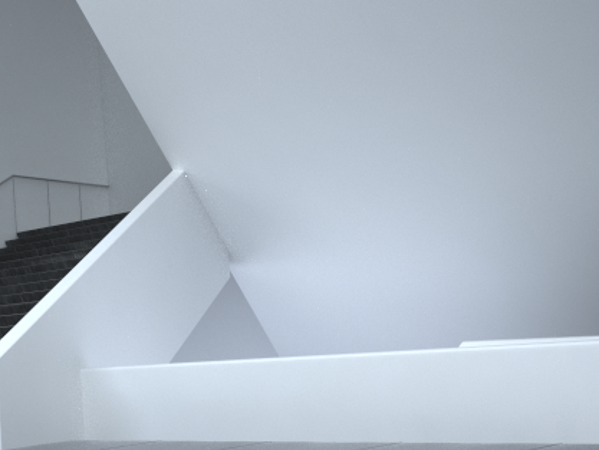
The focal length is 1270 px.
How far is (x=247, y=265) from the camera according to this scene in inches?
775

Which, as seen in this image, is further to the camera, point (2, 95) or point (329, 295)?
point (2, 95)

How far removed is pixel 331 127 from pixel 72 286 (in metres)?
3.56

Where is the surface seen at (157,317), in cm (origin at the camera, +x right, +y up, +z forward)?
(-186, -120, 1660)

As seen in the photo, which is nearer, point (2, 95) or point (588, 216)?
point (588, 216)

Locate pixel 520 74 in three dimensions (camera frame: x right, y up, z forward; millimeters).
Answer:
(2109, 1455, 12522)

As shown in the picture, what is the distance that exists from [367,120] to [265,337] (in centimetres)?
1018

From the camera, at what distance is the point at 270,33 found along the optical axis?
46.3ft

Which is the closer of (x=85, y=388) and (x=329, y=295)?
(x=85, y=388)

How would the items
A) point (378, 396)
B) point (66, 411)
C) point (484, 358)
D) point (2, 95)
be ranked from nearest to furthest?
point (484, 358) → point (378, 396) → point (66, 411) → point (2, 95)

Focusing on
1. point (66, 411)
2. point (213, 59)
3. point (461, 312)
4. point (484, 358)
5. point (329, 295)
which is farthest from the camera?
point (329, 295)

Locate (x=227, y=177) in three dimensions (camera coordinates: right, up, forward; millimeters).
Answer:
(-994, 656, 17569)

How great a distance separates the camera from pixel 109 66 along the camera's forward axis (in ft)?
88.6

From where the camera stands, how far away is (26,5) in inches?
983

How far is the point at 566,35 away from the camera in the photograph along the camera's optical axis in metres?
11.7

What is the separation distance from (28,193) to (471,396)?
49.7 ft

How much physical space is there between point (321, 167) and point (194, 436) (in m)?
4.32

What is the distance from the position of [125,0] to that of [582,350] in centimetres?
739

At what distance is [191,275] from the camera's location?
1797 cm

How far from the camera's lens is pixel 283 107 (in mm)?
15262

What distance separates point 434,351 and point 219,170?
6.98 meters

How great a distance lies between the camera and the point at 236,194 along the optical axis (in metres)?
17.9

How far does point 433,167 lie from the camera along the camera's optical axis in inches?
578
